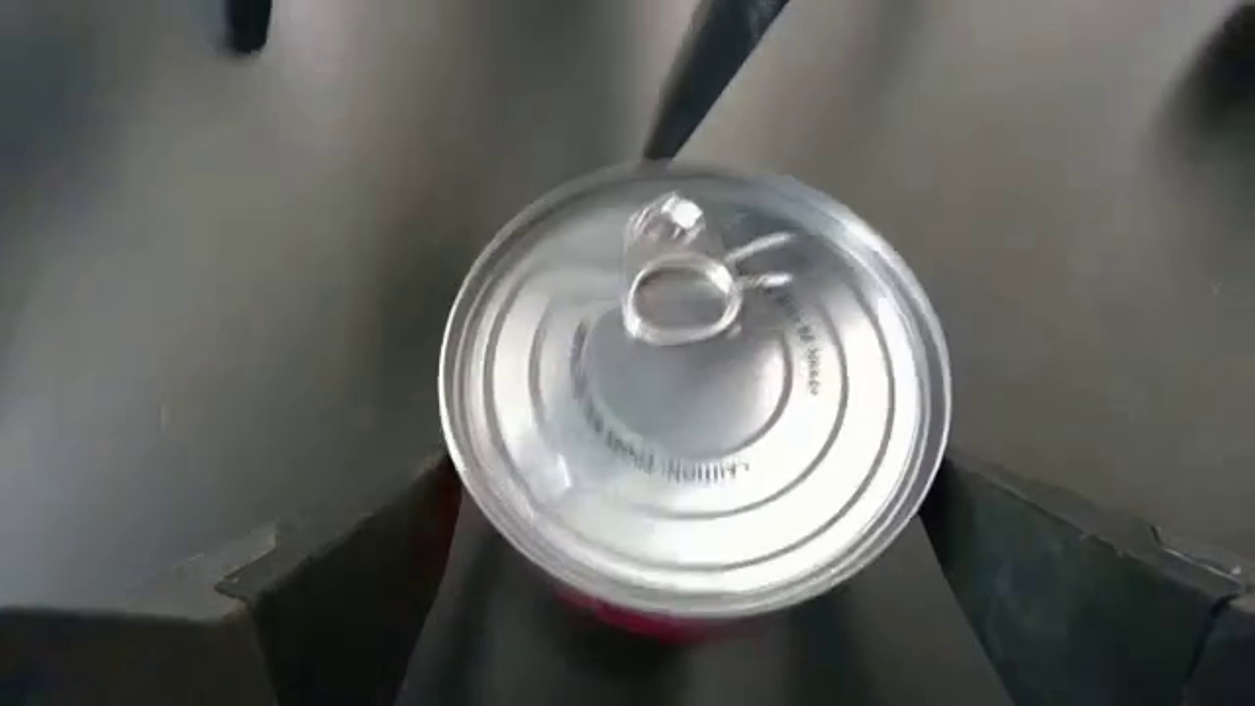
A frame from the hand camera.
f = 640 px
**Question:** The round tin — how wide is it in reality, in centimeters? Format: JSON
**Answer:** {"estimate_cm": 7.9}

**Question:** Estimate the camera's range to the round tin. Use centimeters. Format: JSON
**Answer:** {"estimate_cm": 9.8}

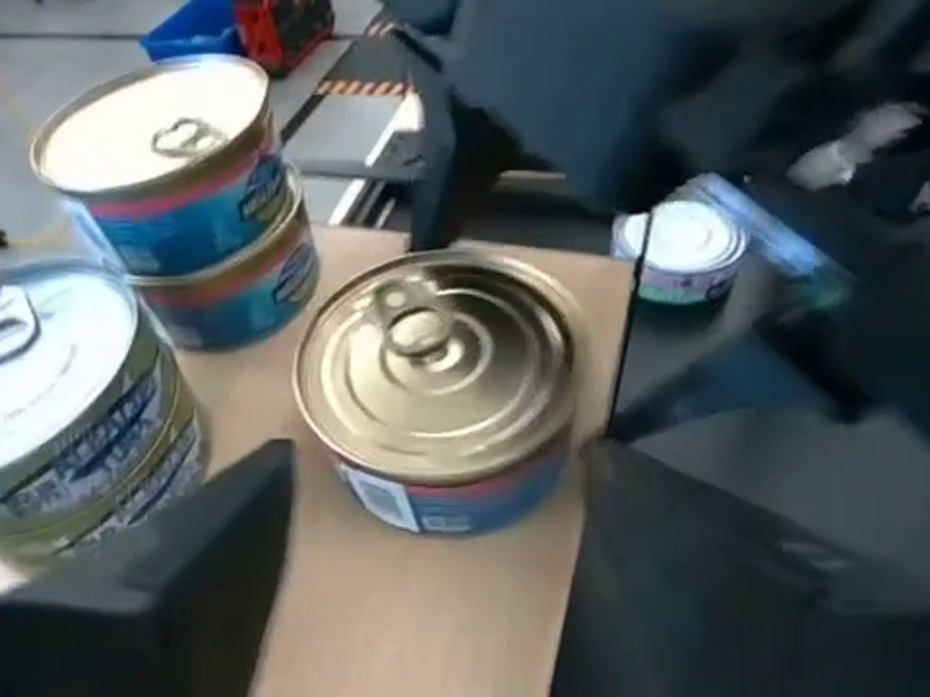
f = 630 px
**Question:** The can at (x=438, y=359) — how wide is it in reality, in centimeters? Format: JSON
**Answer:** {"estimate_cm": 7.8}

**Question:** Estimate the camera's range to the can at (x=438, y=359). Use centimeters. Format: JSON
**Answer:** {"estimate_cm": 17.7}

